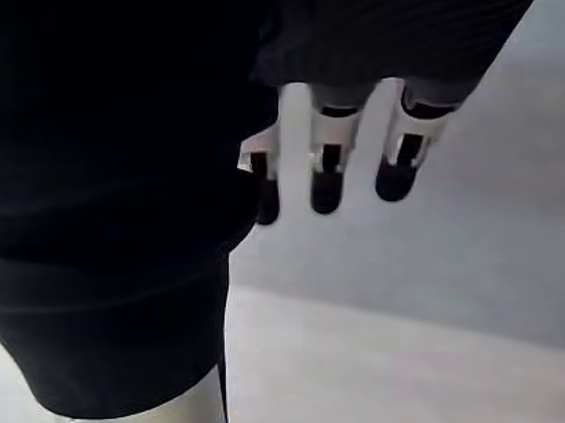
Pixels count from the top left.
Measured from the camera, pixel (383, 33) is 8.8 cm away.
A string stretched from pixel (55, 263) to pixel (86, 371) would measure 4.3 cm.
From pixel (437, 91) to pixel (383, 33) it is 2.3 cm.
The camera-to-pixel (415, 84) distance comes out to 10.1 cm.
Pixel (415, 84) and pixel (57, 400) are 11.1 cm apart.
